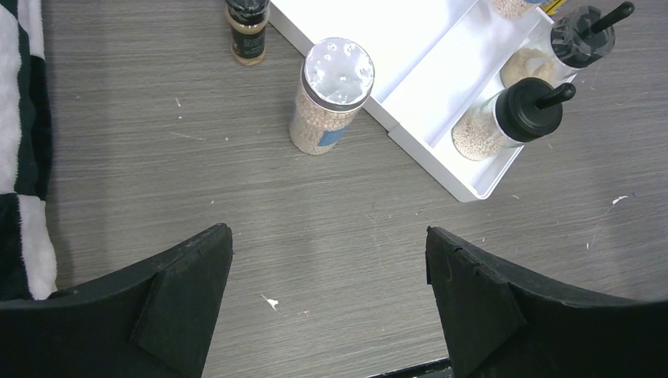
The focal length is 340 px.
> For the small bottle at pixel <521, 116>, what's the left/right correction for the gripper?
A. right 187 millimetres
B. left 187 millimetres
A. right 187 millimetres
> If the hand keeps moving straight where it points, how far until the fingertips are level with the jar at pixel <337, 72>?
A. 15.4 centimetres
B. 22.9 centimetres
A. 15.4 centimetres
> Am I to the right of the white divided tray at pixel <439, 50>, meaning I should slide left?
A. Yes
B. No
B. No
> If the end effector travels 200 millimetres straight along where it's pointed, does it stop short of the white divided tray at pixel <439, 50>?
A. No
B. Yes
B. Yes
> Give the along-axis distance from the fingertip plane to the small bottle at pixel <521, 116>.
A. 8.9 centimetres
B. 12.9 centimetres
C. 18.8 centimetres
C. 18.8 centimetres
